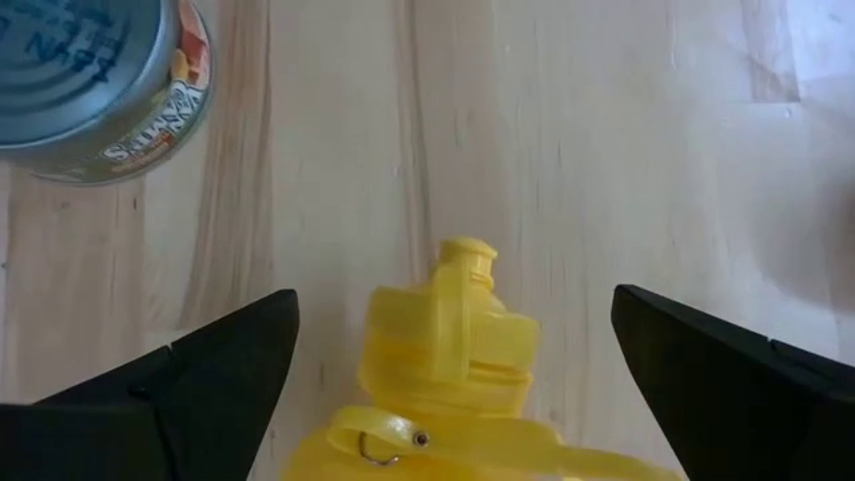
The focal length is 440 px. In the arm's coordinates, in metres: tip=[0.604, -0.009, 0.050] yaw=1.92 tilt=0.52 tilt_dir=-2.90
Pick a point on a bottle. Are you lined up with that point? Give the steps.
Bottle: at (456, 382)
Where the gripper would land: (446, 311)
Error right in the image ≈ -0.004 m
Error up in the image ≈ -0.017 m
Image right, in the arm's axes = (cos(yaw), sin(yaw)) = (cos(1.92), sin(1.92)) = (-0.342, 0.940)
Image up, in the arm's axes = (-sin(yaw), cos(yaw)) = (-0.940, -0.342)
Move = error right × image right + error up × image up = -0.004 × (-0.342, 0.940) + (-0.017) × (-0.940, -0.342) = (0.017, 0.002) m
Goal = tip + move = (0.604, -0.009) + (0.017, 0.002) = (0.621, -0.007) m
Length of the move = √(0.017² + 0.002²) = 0.017 m
Lined up (within 0.02 m)? 0.017 < 0.02, so yes
